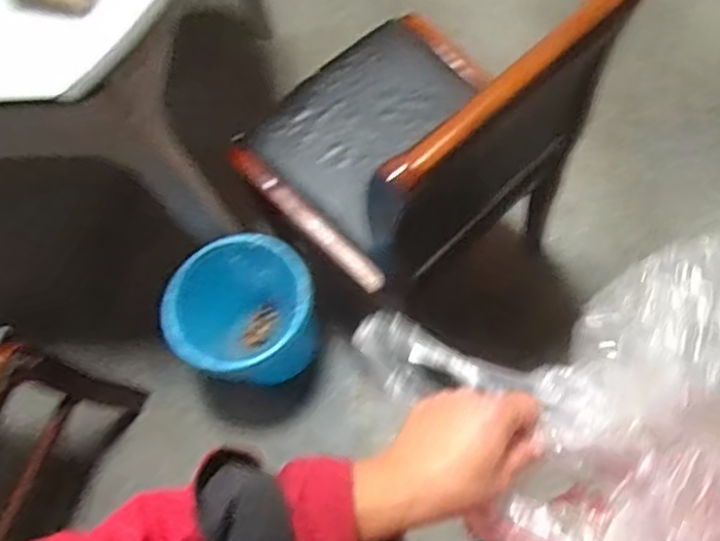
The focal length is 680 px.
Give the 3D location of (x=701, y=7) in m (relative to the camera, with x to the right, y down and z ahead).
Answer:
(0.988, -0.756, 1.826)

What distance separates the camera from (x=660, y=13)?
187.6 centimetres

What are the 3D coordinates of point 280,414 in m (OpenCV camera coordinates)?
(-0.175, 0.335, 1.641)

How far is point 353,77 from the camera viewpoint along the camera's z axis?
1.25 metres

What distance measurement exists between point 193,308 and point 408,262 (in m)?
0.52

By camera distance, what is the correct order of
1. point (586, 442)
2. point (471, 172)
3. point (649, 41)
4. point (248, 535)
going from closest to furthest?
1. point (248, 535)
2. point (586, 442)
3. point (471, 172)
4. point (649, 41)

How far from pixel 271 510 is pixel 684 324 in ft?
0.90

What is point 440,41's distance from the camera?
4.162 feet

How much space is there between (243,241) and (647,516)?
1.04m

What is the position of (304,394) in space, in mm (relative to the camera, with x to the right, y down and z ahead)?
(-119, 292, 1647)

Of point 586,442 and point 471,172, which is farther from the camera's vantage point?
point 471,172

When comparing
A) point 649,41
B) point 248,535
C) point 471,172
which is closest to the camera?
point 248,535

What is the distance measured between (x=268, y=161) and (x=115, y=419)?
72.7 cm

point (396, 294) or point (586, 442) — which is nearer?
point (586, 442)

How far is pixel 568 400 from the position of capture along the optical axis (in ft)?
1.53

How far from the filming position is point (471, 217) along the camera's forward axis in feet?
3.47

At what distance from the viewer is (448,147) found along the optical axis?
0.68 m

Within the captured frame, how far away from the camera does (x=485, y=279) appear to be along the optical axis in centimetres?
139.8

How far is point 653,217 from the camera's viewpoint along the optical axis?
1581 mm

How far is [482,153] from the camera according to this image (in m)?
0.99

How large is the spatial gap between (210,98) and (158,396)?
0.88m
